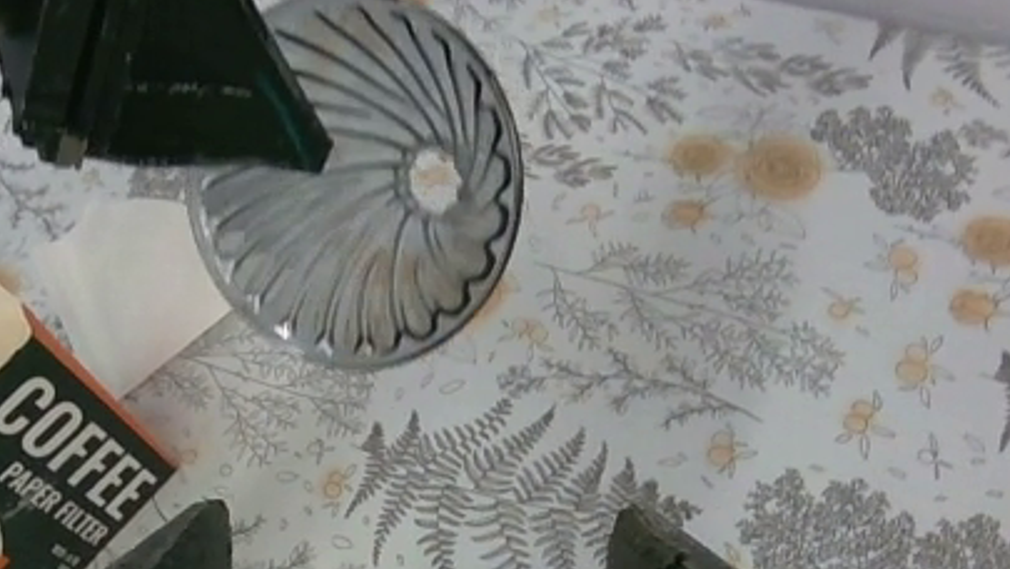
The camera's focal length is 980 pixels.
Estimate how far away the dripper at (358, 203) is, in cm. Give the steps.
True span ≈ 10.7 cm
Opposite edges: (298, 347), (438, 16)
Apparent span = √((438 - 298)² + (347 - 16)²) = 359 px
Distance = focal length × true span / apparent span = 980 × 10.7 / 359 = 29.2 cm
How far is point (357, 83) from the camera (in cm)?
28.4
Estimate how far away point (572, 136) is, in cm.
53.2
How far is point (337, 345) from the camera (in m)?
0.311
